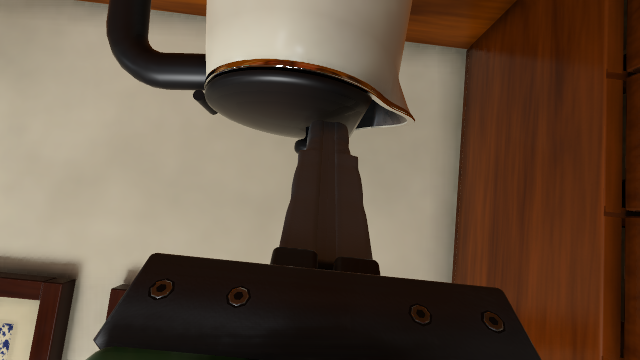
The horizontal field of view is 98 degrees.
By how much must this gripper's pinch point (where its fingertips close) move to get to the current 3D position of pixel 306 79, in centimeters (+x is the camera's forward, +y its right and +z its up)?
(-3.1, -1.1, 2.1)

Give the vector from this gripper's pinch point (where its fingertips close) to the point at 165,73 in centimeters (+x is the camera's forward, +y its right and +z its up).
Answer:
(1.6, -10.4, 4.2)

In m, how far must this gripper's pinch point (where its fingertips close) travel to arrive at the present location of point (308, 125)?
0.025

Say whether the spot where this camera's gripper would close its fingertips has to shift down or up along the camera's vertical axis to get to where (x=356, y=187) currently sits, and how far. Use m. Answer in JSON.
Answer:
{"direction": "down", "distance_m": 0.030}

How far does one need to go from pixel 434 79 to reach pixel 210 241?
1.407 ft

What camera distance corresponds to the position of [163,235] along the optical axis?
0.415 meters

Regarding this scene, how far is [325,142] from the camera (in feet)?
0.455

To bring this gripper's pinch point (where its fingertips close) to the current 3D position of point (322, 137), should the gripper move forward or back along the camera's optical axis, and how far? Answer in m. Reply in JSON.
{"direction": "back", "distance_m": 0.024}

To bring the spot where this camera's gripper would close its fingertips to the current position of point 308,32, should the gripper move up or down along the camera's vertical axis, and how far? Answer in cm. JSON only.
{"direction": "up", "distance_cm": 4.4}

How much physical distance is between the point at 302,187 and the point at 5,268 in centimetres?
54.8

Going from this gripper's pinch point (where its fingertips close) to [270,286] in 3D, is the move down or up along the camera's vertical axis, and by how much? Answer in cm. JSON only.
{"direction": "down", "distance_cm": 4.9}

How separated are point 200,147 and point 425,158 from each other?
34.7 cm

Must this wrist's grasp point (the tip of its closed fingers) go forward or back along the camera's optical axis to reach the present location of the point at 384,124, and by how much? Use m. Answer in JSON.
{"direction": "forward", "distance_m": 0.045}

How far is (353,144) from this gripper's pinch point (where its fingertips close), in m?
0.277

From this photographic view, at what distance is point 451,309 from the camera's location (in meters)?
0.059

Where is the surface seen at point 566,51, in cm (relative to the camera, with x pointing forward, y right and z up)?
(26.4, 23.1, 12.1)

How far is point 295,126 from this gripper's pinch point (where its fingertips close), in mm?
34

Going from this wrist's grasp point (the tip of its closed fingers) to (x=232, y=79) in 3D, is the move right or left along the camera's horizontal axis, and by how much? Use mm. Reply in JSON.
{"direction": "left", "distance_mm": 49}

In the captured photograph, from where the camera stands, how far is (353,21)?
14.0 centimetres

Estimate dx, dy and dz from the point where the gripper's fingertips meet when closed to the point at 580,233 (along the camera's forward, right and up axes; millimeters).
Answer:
(65, 209, -71)
